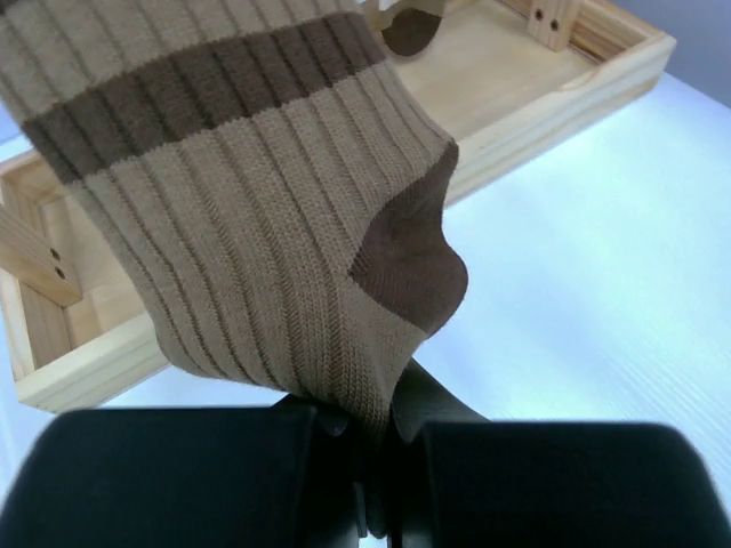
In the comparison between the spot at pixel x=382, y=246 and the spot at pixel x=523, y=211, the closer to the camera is the spot at pixel x=382, y=246.
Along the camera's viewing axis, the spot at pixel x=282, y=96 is 71 mm out.
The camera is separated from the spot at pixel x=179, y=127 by 66 mm.
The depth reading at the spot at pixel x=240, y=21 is 68 mm.
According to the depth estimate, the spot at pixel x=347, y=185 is 75 mm from the camera.
